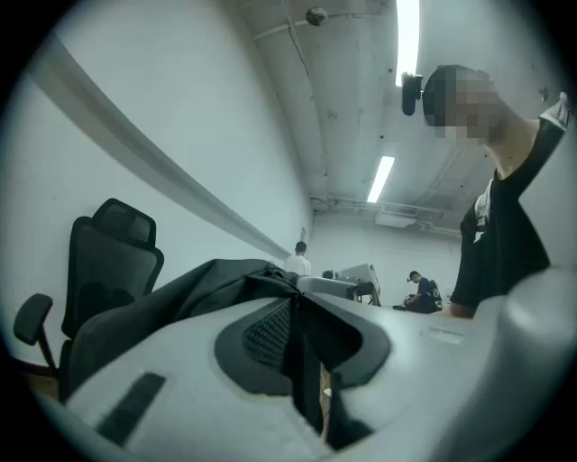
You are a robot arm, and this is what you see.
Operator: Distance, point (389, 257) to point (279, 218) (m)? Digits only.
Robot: 3.280
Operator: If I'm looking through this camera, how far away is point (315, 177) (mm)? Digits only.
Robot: 2664
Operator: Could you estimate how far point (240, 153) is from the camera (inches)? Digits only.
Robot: 42.2
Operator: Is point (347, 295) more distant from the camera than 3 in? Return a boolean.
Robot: true
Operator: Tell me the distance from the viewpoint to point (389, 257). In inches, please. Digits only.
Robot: 126.8
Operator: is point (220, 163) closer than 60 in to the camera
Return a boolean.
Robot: true
